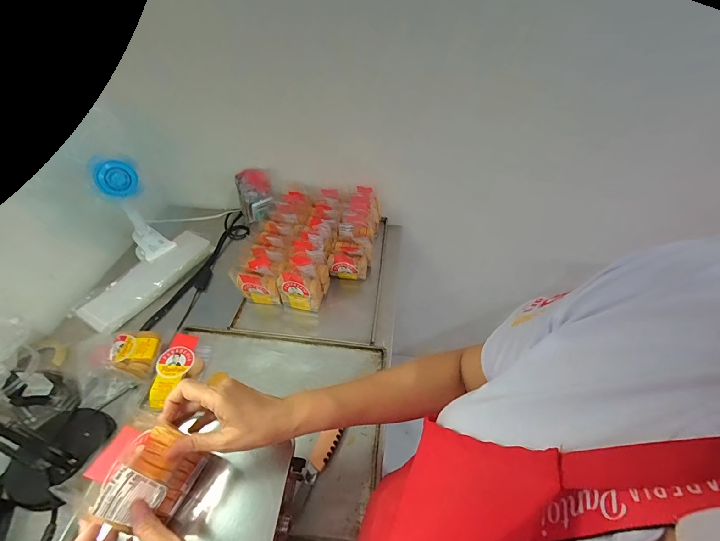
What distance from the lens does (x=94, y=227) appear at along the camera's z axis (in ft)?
2.66

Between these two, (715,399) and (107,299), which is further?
(107,299)

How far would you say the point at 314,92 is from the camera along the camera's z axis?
70.4cm

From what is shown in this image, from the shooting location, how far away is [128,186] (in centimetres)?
68.8

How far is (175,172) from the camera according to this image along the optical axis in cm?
98.8

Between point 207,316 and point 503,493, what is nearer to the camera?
point 503,493

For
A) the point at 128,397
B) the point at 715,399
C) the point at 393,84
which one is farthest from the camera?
the point at 128,397

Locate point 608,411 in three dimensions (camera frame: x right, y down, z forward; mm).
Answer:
(136, 77, 178)

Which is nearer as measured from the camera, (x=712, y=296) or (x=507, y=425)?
(x=712, y=296)

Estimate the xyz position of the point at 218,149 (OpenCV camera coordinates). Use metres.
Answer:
(-0.418, -0.357, 0.958)

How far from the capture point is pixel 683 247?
0.632ft

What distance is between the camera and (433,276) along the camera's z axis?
1.10 meters

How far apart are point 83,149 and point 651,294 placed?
1175 mm

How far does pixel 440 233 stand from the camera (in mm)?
910

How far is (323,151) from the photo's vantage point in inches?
34.06

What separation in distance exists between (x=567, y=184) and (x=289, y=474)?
0.67 meters

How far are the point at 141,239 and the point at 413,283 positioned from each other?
0.83m

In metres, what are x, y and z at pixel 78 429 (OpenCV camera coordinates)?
(-0.474, 0.267, 0.548)

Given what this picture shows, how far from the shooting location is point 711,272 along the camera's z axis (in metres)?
0.17

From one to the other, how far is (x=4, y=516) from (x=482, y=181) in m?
0.96

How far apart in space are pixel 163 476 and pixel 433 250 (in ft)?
2.75

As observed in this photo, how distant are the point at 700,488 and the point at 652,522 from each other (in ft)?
0.08

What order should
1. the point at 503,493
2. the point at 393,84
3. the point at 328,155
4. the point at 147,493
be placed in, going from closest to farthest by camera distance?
the point at 503,493 < the point at 147,493 < the point at 393,84 < the point at 328,155
